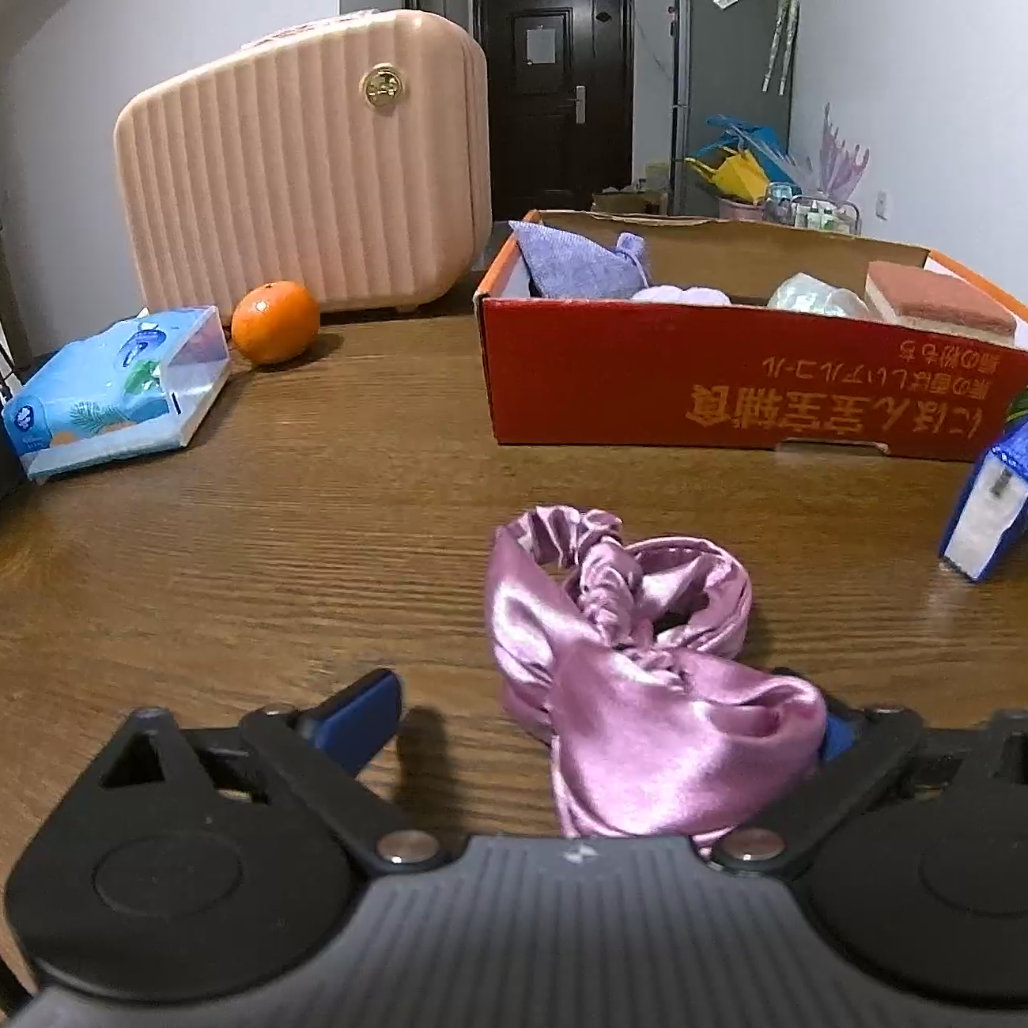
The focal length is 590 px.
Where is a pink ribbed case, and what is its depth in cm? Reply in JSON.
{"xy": [258, 165], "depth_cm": 31.8}
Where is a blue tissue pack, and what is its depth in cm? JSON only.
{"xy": [131, 391], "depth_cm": 24.1}
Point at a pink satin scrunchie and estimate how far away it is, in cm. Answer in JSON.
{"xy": [667, 737], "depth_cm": 9.8}
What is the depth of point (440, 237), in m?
0.367
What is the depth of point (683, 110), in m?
2.234
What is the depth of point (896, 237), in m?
1.369
